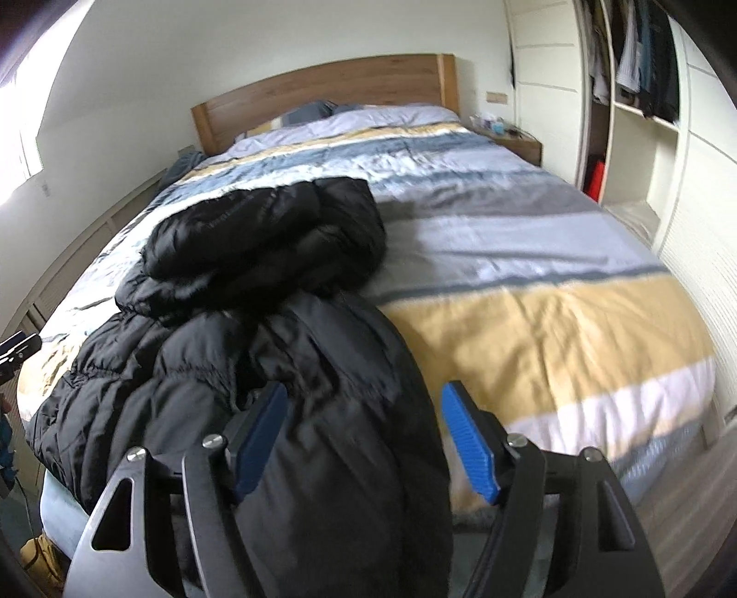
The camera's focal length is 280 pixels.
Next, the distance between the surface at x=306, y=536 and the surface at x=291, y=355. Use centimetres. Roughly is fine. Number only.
16
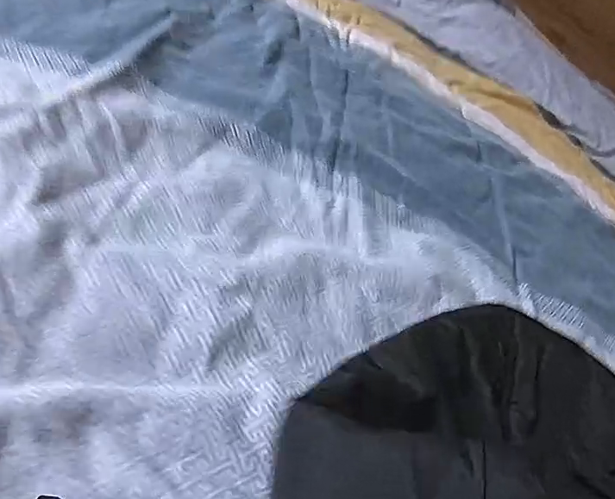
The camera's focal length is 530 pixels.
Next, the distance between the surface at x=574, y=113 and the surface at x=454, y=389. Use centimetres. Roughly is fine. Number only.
95
